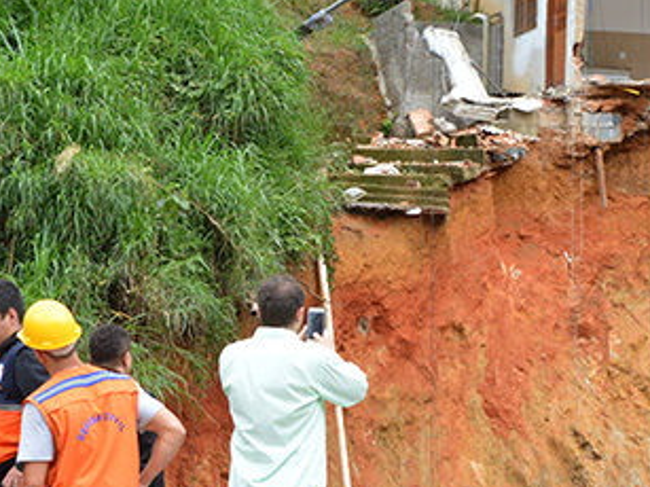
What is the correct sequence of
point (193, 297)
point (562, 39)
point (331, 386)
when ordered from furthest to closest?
point (562, 39) > point (193, 297) > point (331, 386)

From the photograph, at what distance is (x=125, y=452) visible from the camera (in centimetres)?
707

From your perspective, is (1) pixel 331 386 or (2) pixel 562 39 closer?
(1) pixel 331 386

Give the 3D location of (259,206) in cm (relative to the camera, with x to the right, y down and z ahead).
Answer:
(-82, -46, 2116)

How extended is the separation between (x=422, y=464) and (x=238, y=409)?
14.9m

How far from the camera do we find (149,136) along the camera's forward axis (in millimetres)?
21182

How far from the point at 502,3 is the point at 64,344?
67.5 feet

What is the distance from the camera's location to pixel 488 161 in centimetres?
2332

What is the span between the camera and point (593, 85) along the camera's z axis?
23.5 m

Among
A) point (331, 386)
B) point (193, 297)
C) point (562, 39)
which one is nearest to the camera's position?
point (331, 386)

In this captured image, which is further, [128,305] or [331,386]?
[128,305]

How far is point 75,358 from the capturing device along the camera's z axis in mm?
7145

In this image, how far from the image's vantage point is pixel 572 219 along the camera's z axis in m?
23.5

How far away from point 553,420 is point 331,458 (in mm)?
3222

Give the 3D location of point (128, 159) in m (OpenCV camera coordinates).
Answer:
(-2.40, -1.02, 20.66)

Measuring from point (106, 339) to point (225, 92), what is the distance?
15203 mm

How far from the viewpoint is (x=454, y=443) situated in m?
22.5

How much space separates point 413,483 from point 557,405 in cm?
227

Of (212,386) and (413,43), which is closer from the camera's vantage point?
(212,386)

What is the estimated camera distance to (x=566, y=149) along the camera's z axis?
2350cm

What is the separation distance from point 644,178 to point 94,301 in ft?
27.7

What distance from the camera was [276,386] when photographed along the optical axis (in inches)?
293

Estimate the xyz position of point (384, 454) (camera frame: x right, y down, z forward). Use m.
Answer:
(0.78, 2.77, 22.07)
